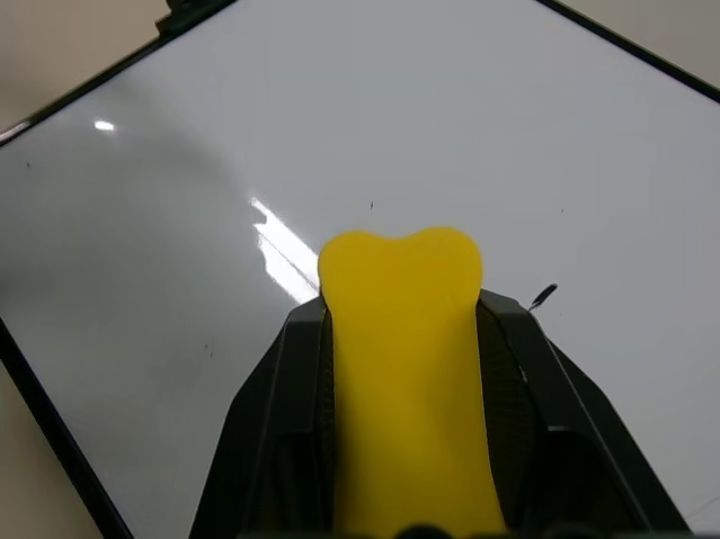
Say the depth of the surface at (x=438, y=316). Answer: about 8.9 cm
Roughly how far is the short dark dash near (x=543, y=296) from the eraser near (x=407, y=382) in the actual scene? Answer: about 5.6 cm
Quick one: the eraser near (x=407, y=382) nearer the lens than the short dark dash near (x=543, y=296)? Reply YES or NO. Answer: YES
